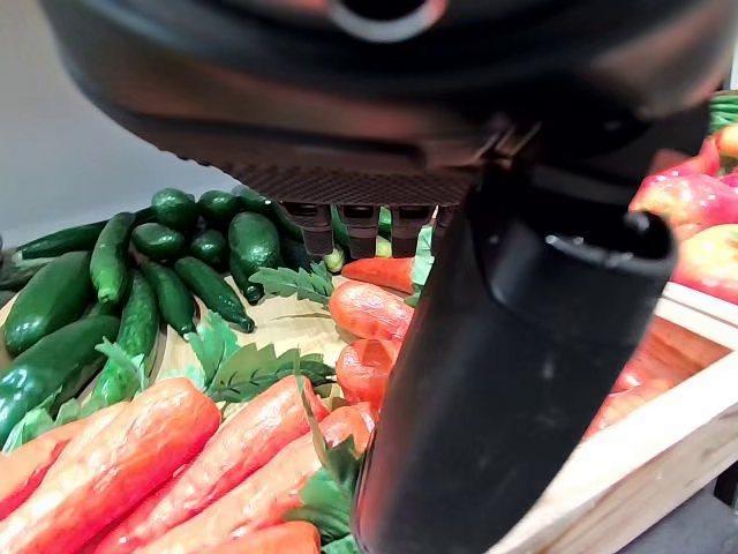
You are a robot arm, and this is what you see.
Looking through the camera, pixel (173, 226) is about 0.41 m away.
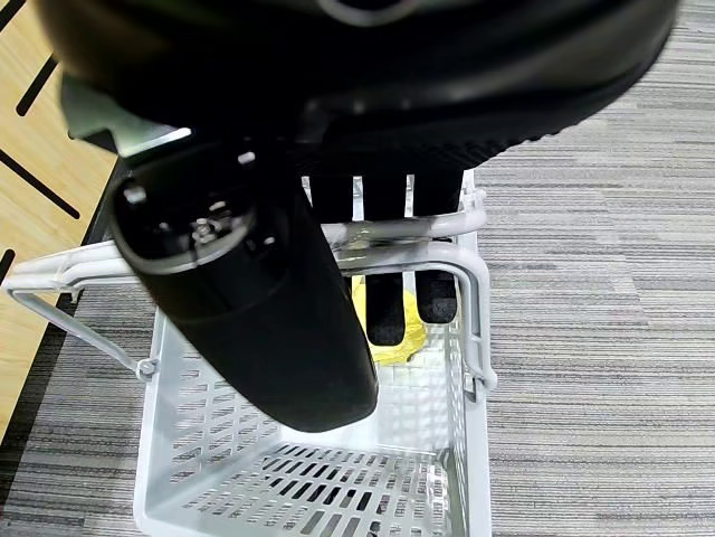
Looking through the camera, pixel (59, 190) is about 0.64 m away.
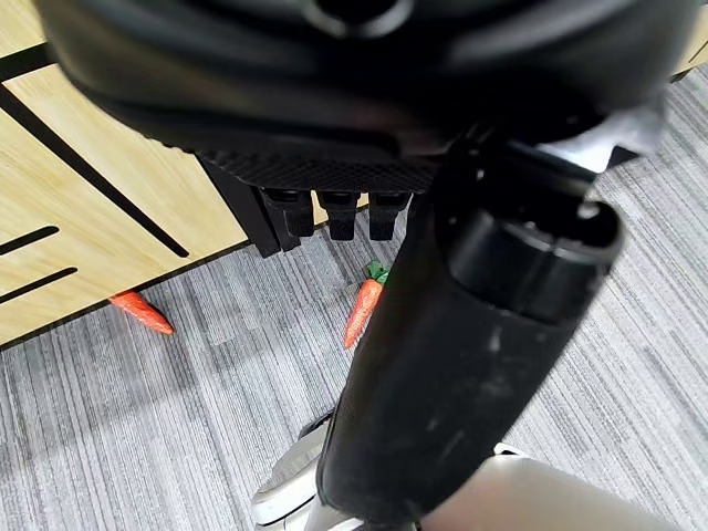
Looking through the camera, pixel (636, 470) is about 0.61 m away.
